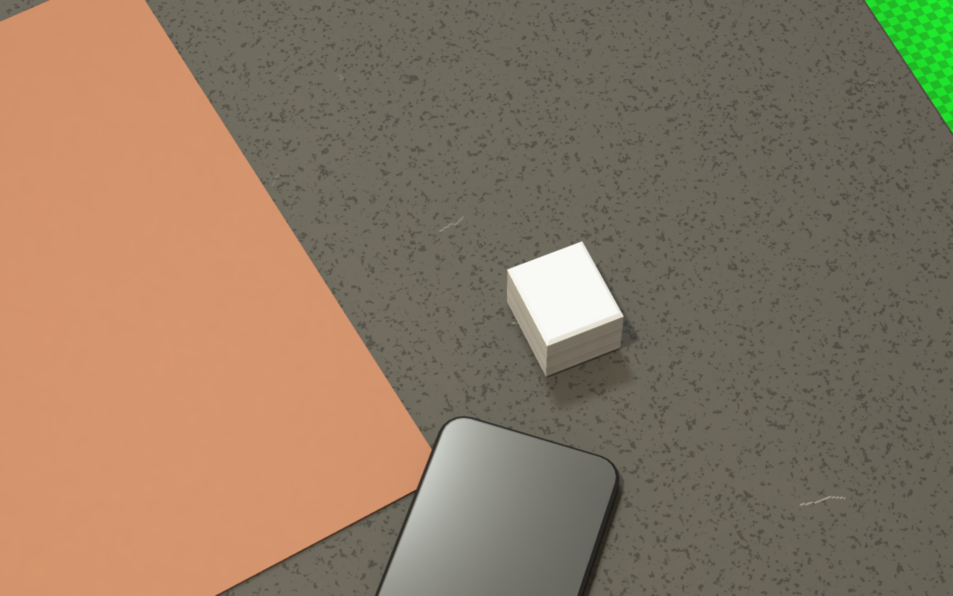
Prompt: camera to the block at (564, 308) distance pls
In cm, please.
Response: 74.1

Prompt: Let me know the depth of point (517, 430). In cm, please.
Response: 73.7

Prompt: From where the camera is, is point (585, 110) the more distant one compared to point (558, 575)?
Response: yes

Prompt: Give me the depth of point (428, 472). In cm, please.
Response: 72.7

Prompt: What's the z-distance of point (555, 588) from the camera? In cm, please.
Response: 70.3

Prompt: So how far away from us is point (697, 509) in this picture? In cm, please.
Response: 72.7

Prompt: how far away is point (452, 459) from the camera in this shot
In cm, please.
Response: 73.0

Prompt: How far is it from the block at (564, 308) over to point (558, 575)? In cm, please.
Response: 10.1

